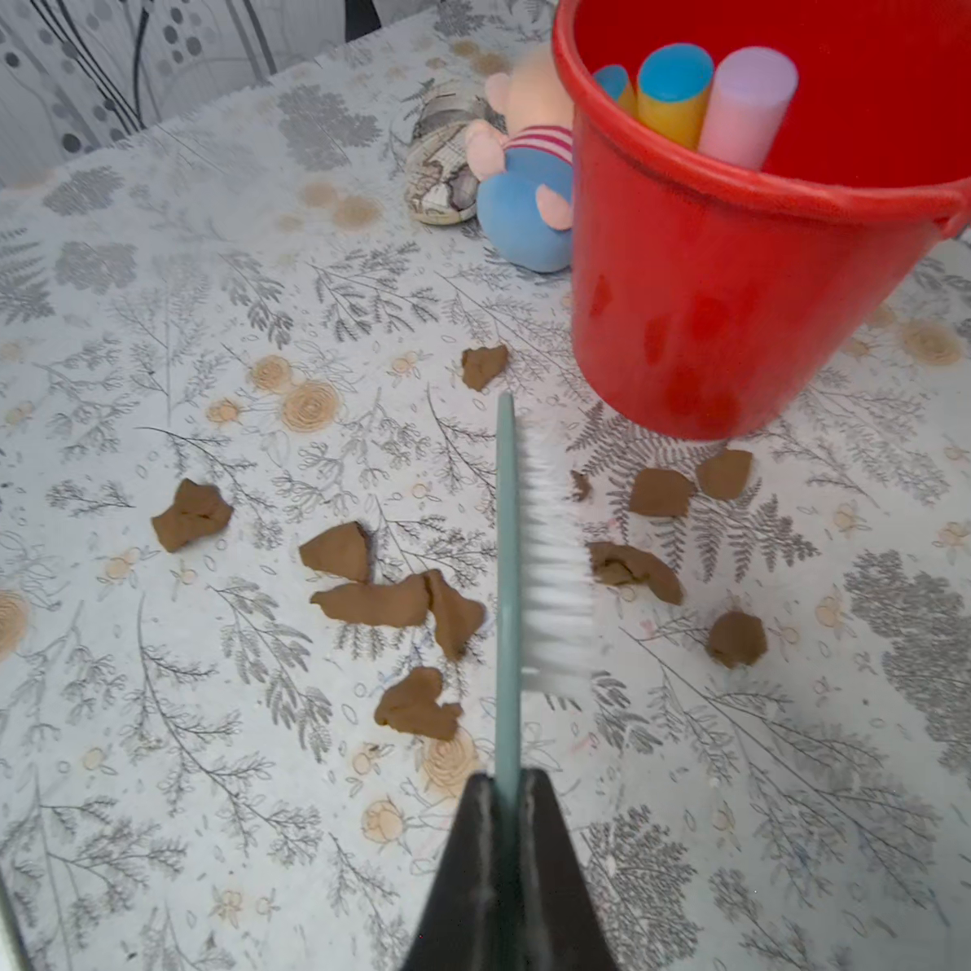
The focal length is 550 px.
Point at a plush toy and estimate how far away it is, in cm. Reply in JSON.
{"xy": [522, 164], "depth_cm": 36.0}
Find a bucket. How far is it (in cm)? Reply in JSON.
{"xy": [734, 266], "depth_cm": 22.3}
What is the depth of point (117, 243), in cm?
43.2
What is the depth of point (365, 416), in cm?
36.0
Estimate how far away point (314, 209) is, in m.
0.451
